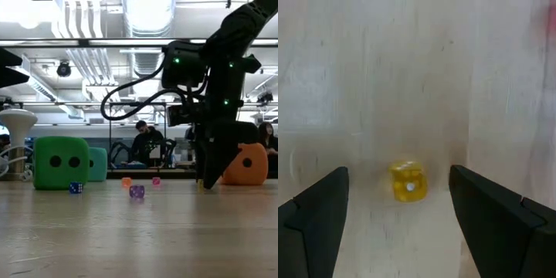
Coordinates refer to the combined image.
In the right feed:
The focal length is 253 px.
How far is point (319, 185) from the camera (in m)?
0.085
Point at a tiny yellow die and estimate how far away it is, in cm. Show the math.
Pixel: (406, 181)
Opposite edges: (404, 160), (413, 202)
Size in the image = sqrt((413 - 404)^2 + (202 - 160)^2) = 43 px
Actual size: about 1.9 cm
Distance = focal length * actual size / size in the image = 253 * 1.9 / 43 = 11.2 cm
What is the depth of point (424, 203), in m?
0.118
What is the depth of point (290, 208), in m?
0.068
